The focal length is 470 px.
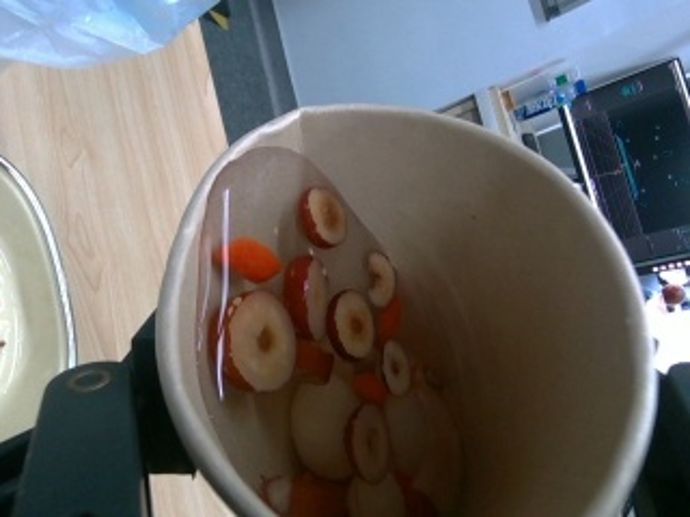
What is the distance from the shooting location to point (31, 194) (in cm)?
20.2

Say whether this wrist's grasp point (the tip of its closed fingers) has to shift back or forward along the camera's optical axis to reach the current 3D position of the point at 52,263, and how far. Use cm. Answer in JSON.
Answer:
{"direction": "forward", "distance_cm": 9.2}

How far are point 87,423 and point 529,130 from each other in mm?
1757

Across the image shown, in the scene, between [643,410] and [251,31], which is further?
[251,31]

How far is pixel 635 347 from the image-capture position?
7.0 cm

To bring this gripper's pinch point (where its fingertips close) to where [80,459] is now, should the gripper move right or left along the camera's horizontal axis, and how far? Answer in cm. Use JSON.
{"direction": "left", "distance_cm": 3.6}

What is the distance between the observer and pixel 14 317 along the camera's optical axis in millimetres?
206

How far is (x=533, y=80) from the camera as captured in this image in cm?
133.9

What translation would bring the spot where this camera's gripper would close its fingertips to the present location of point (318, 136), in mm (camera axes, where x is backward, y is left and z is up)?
(13, 11, 32)

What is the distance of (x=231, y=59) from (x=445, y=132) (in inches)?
64.45

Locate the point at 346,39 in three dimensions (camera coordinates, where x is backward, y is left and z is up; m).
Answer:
(-1.569, -0.003, 0.736)

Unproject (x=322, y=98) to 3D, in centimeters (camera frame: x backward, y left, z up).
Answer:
(-163.7, 8.0, 56.3)

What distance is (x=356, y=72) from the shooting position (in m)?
1.561

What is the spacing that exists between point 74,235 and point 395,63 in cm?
134.4

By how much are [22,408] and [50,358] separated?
2.2 centimetres

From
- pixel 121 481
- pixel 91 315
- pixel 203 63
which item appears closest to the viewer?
pixel 121 481

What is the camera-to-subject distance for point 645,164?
4.980 feet

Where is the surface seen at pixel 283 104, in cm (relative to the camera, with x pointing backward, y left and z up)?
(-170.2, 22.5, 56.4)

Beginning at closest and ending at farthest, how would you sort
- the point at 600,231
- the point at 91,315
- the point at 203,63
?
the point at 600,231 → the point at 91,315 → the point at 203,63

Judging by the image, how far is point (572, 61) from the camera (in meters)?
1.294

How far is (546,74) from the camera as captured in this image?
4.337 ft

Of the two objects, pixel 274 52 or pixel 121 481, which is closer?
pixel 121 481

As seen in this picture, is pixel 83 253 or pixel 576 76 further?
pixel 576 76

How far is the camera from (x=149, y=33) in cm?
21.3

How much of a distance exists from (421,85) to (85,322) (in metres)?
1.331

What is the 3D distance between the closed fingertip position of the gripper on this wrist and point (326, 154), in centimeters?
3.2

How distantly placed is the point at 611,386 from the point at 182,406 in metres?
0.063
